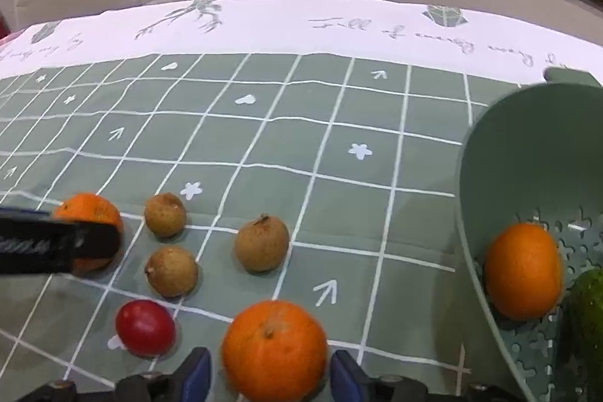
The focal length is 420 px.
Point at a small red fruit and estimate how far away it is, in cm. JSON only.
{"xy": [144, 328], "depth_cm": 18.1}
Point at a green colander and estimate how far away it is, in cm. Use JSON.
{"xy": [572, 137], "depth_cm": 16.6}
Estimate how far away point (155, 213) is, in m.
0.223
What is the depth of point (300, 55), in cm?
32.8
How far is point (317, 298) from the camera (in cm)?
20.0
